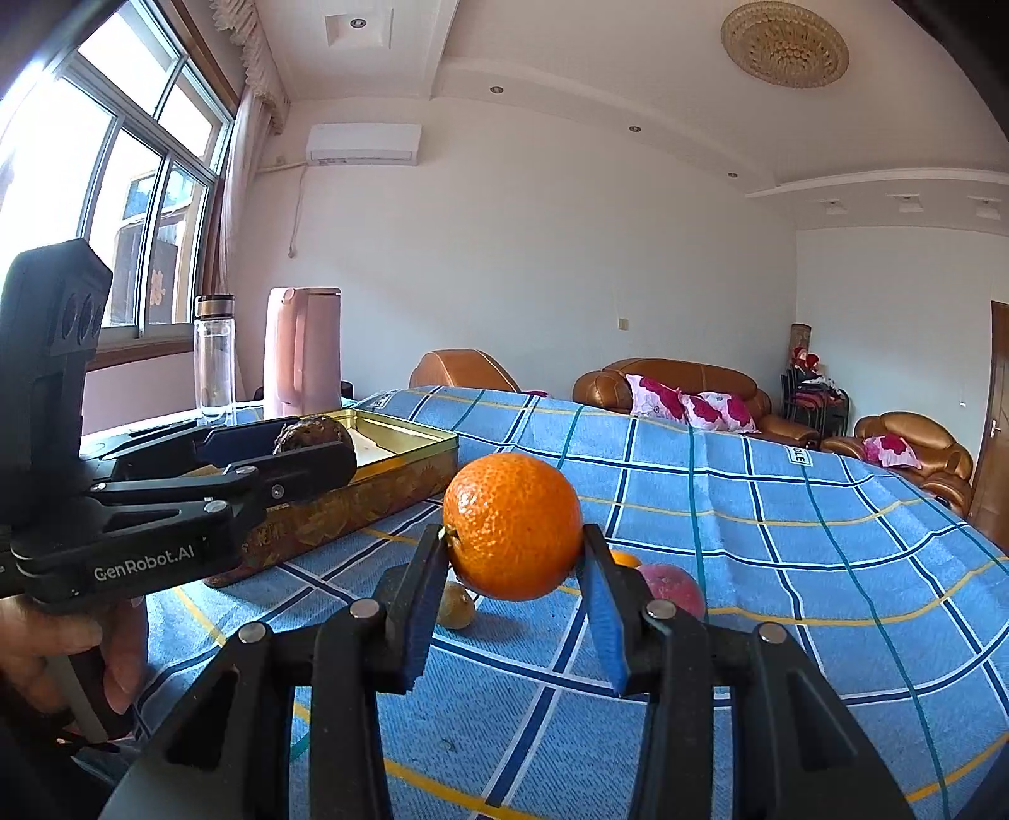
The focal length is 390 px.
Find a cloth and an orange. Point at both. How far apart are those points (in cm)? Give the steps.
Cloth: at (467, 733), depth ≈ 12.6 cm
Orange: at (513, 513), depth ≈ 10.0 cm
Difference across the image ≈ 10.6 cm
Depth difference = 12.6 − 10.0 = 2.6 cm
Total distance = √(difference across the image² + depth difference²) = √(10.6² + 2.6²) = 10.9 cm
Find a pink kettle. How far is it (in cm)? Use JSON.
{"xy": [303, 317], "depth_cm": 47.8}
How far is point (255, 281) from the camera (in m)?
2.096
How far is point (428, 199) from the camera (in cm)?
228.4
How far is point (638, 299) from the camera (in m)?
2.899
